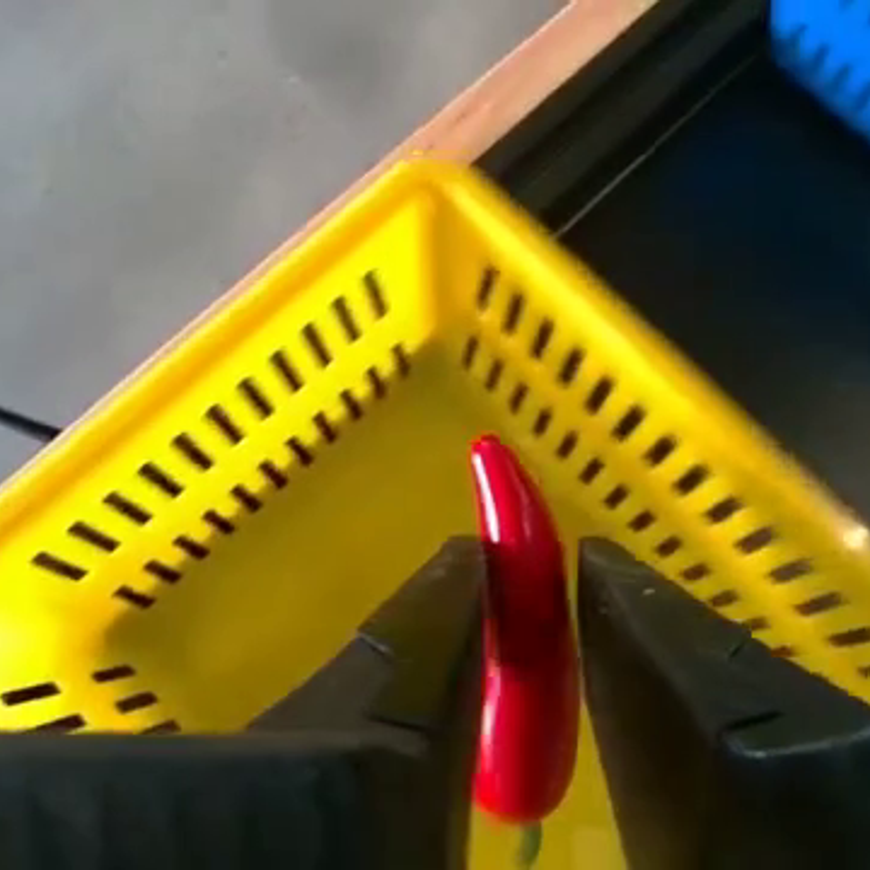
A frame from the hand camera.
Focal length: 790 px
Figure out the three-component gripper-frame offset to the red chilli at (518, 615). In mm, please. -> left by 3 mm, down by 1 mm, back by 8 mm
